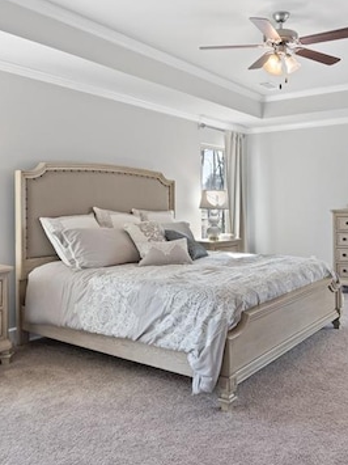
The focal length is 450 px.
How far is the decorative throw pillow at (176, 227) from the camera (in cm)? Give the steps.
Endpoints: (160, 224), (193, 235)
Physical size: about 37.2 cm
Size in the image = sqrt((193 - 160)^2 + (235 - 224)^2) = 35 px
Depth = focal length * physical size / size in the image = 450 * 37.2 / 35 = 478.3 cm
